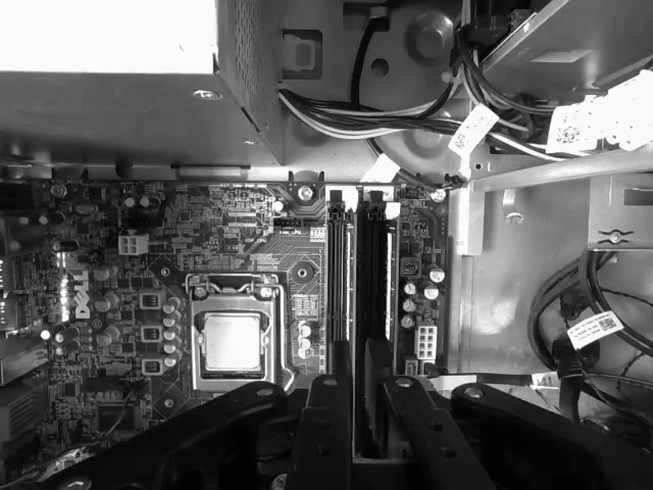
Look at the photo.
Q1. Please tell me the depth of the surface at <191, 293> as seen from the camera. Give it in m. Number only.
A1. 0.219

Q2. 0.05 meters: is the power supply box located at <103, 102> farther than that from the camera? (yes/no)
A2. Yes.

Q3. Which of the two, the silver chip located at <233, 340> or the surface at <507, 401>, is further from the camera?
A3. silver chip located at <233, 340>

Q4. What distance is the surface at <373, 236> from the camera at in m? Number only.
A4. 0.207

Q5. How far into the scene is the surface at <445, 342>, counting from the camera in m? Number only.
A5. 0.238

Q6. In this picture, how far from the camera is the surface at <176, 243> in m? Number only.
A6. 0.219

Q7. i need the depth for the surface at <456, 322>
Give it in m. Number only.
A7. 0.239

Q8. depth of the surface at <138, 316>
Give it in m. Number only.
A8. 0.221

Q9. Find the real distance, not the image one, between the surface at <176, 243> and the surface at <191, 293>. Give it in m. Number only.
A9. 0.028

